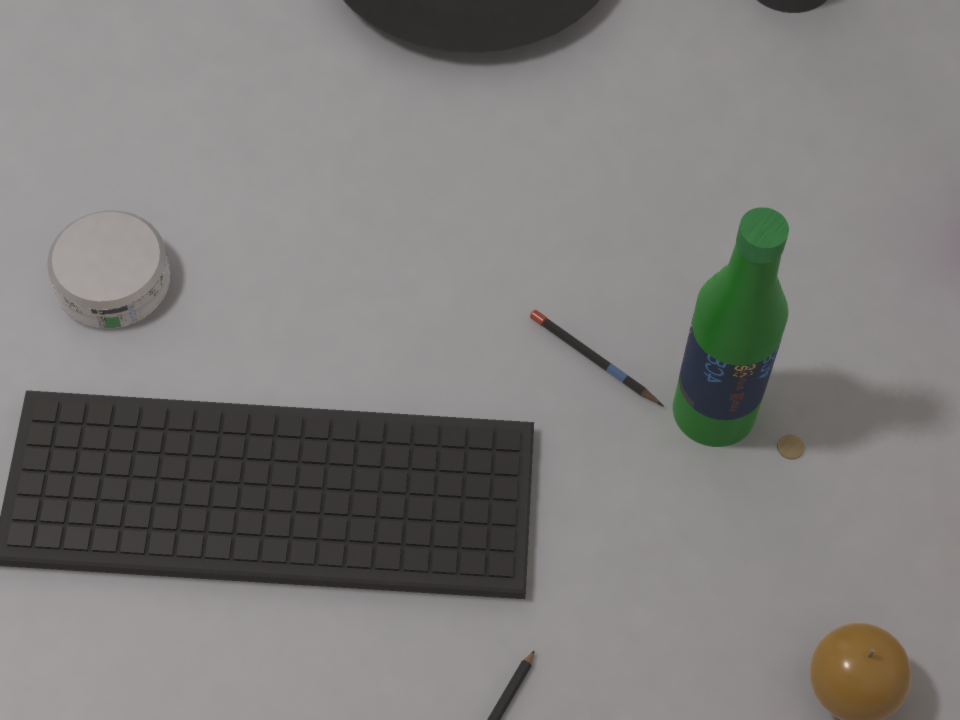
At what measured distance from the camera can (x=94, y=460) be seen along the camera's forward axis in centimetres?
130.1

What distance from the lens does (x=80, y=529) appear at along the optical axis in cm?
127.5

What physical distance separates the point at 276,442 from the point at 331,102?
0.309 metres

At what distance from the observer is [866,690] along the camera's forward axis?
119.2 cm

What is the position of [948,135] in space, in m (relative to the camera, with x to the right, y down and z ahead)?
(0.366, -0.175, 1.481)

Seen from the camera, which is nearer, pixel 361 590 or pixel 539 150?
pixel 361 590

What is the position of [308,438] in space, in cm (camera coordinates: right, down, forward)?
(-11.9, 5.4, 131.6)

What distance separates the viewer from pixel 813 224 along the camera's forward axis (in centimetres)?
143.5

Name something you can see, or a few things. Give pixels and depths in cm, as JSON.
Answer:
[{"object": "keyboard", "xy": [269, 494], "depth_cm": 129.5}, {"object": "coin", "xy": [790, 447], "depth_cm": 133.6}]

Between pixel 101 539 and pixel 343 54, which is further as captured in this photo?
pixel 343 54

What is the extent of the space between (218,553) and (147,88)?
16.28 inches

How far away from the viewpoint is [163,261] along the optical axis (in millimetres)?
1366

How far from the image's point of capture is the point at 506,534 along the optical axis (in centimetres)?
128.1

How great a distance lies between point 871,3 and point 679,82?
18.2cm

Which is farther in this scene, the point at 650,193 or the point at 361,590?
the point at 650,193

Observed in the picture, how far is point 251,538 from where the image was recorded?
1275 millimetres

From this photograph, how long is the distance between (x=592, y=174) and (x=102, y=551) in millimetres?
471

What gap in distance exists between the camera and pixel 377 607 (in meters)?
1.270
